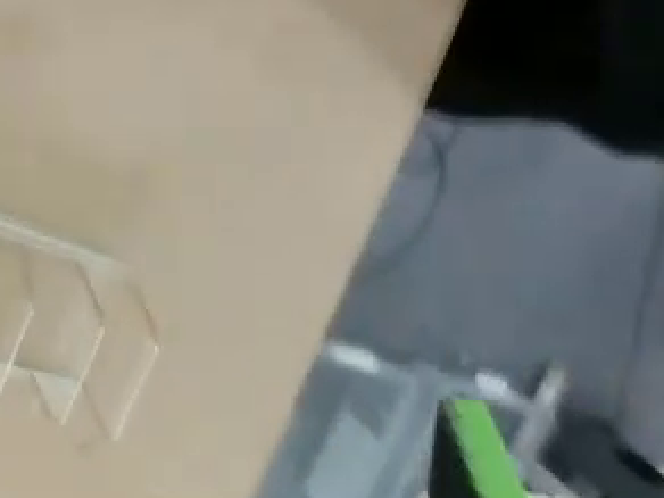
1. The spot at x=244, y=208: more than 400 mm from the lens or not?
yes
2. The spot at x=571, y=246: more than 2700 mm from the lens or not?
no
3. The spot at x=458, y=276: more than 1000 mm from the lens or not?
yes
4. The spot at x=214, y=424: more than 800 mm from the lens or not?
no
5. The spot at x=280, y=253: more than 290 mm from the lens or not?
yes
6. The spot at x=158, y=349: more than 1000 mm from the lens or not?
no
